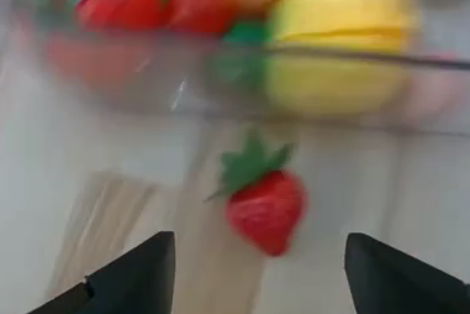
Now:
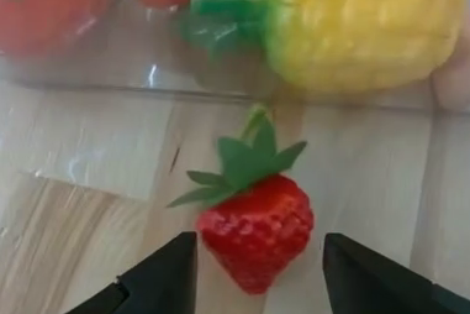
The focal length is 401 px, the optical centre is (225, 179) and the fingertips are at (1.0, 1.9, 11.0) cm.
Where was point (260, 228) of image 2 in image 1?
[266, 206]
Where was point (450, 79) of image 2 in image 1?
[404, 107]
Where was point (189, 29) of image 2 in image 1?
[213, 70]
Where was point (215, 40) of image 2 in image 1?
[231, 78]
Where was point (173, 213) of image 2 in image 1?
[200, 198]
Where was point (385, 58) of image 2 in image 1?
[348, 93]
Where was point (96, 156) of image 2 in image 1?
[144, 157]
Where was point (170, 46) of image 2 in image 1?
[200, 81]
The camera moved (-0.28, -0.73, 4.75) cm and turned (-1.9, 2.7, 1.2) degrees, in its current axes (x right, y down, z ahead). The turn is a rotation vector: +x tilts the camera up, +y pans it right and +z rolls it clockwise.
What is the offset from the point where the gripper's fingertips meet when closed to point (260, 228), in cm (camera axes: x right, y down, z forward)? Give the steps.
Match in image 1: (266, 206)
Lens distortion: small
With the camera's turn undone = (266, 206) rotated by (1.9, -2.7, -1.2) degrees = (247, 192)
Disparity in y = 192 - 228 = -36 px
Pixels from centre = 192 - 179 = 13 px
Depth = (focal length * move down - pixels from centre * move ahead) / disparity = (401 * (-0.73) - 13 * 4.75) / (-36) = (-292.73 - 61.75) / (-36) = -354.48 / (-36) = 9.8 cm
Right of the camera = (x - centre x) * depth / focal length = (260 - 225) * 9.8 / 401 = 0.9 cm
Down from the camera = (y - centre y) * depth / focal length = (228 - 179) * 9.8 / 401 = 1.2 cm
From the fingertips = (right, down, depth) - fingertips = (0.9, 1.2, 9.8) - (1.0, 1.9, 11.0) = (-0.1, -0.7, -1.2) cm
Between the fingers? maybe
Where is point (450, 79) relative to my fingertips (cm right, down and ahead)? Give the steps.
Match in image 1: (404, 107)
Lens distortion: small
With the camera's turn undone = (404, 107) rotated by (1.9, -2.7, -1.2) degrees = (381, 91)
Disparity in x = 381 - 450 = -69 px
Pixels from centre = 381 - 225 = 156 px
Depth = (focal length * move right - pixels from centre * move ahead) / disparity = (401 * (-0.28) - 156 * 4.75) / (-69) = (-112.28 - 741) / (-69) = -853.28 / (-69) = 12.4 cm
Right of the camera = (x - centre x) * depth / focal length = (450 - 225) * 12.4 / 401 = 7.0 cm
Down from the camera = (y - centre y) * depth / focal length = (79 - 179) * 12.4 / 401 = -3.1 cm
From the fingertips = (right, down, depth) - fingertips = (7.0, -3.1, 12.4) - (1.0, 1.9, 11.0) = (6.0, -5.0, 1.4) cm
Between the fingers? no
